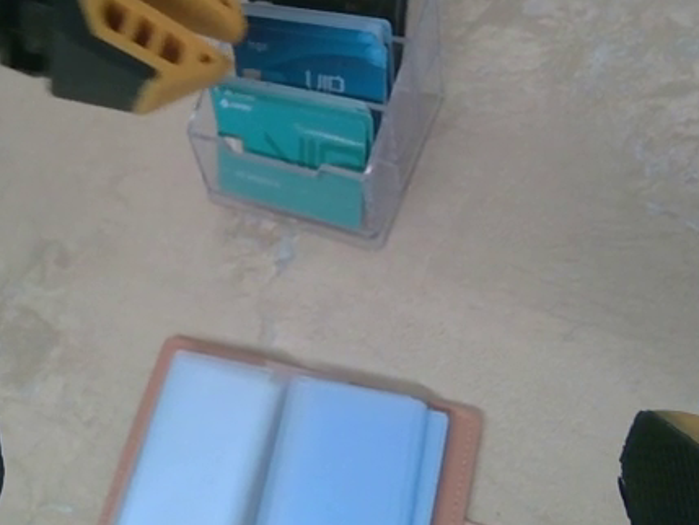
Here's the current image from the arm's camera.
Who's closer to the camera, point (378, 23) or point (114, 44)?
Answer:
Point (114, 44)
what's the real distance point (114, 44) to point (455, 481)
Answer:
About 0.210m
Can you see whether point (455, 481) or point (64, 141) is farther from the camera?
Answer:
Point (64, 141)
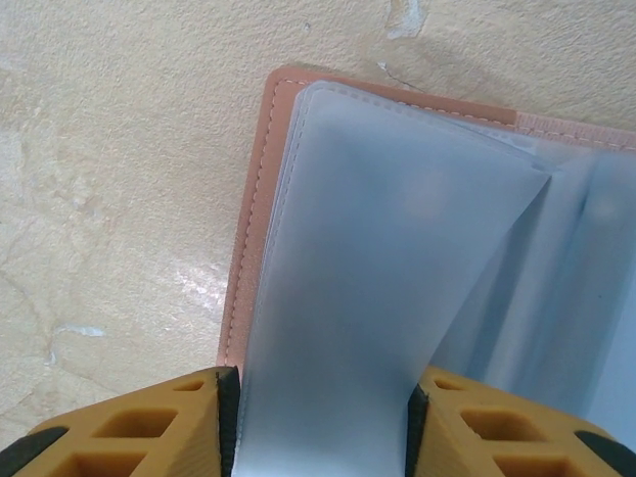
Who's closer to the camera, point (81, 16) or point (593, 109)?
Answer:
Point (593, 109)
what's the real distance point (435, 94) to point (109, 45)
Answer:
About 0.088m
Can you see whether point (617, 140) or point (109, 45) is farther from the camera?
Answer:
Point (109, 45)
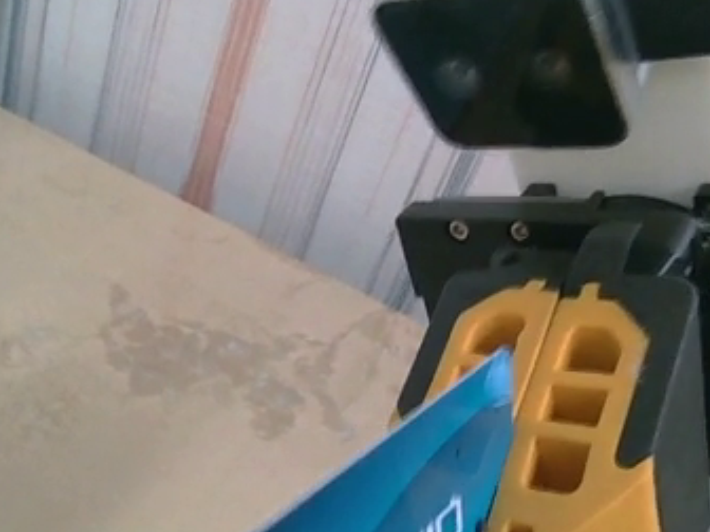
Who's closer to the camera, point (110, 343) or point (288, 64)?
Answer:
Point (110, 343)
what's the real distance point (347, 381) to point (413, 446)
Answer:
About 0.499m
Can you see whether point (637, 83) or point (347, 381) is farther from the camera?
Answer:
Point (347, 381)
